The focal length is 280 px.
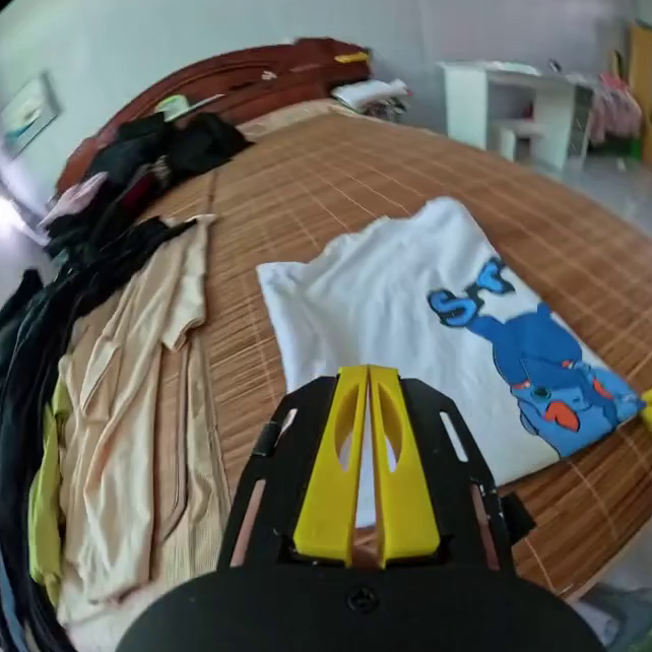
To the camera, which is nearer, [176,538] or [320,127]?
[176,538]

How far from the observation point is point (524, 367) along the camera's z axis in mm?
319

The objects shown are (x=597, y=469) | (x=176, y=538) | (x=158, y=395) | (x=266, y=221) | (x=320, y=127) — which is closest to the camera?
(x=597, y=469)

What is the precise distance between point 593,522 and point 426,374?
28.6 centimetres

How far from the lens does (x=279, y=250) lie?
0.725m

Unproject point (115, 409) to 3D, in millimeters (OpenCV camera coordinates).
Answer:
(-437, 148, 486)

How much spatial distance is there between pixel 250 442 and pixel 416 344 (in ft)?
0.945

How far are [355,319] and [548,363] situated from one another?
308mm

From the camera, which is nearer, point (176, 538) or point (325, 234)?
point (176, 538)

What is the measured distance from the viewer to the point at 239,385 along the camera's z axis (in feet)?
1.547

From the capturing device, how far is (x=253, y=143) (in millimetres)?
2059

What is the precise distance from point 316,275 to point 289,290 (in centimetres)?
6.5

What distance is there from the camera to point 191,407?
468 millimetres

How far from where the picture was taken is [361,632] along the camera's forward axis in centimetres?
3.2

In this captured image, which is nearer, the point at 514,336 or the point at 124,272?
the point at 514,336

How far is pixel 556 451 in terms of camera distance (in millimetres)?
221

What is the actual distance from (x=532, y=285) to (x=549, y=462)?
1.130 feet

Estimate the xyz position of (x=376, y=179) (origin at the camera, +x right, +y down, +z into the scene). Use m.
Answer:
(0.154, -0.501, 0.907)

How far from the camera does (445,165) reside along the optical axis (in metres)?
0.898

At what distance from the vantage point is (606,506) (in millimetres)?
166

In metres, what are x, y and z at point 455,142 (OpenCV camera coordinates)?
(0.530, -0.836, 1.061)

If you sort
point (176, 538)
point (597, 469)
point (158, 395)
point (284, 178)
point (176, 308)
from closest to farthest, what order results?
point (597, 469), point (176, 538), point (158, 395), point (176, 308), point (284, 178)

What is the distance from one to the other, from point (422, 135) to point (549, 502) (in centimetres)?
154.6
